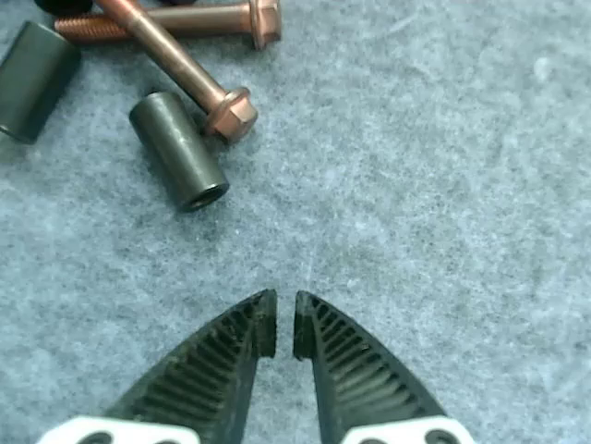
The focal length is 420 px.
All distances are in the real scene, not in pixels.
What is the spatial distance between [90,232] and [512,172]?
144mm

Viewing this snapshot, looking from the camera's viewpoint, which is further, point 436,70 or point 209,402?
point 436,70

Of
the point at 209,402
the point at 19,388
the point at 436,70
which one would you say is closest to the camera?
the point at 209,402

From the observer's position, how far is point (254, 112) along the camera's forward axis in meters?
0.132

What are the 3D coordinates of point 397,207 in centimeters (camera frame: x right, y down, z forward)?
(3.1, -0.5, 14.2)

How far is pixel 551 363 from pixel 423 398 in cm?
8.2

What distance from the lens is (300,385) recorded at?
133mm

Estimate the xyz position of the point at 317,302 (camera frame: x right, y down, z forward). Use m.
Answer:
(0.003, 0.023, 0.120)

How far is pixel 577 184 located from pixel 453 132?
0.157ft

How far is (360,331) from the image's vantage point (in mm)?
106

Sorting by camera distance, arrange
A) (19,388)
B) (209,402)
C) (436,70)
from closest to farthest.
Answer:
(209,402), (19,388), (436,70)

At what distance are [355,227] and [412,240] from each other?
20 mm

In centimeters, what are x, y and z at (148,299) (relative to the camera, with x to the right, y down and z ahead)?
(-5.0, 2.4, 13.2)

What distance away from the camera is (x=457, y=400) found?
136mm

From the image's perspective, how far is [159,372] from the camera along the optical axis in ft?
0.291

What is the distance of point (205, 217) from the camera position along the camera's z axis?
137mm

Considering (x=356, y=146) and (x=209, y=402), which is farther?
(x=356, y=146)

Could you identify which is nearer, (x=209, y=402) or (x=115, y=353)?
(x=209, y=402)

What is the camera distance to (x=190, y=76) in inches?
5.15

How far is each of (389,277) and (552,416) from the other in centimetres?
7.1

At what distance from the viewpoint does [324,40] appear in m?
0.148

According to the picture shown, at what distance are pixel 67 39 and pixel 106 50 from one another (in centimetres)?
1.2

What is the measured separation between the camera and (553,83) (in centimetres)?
15.2
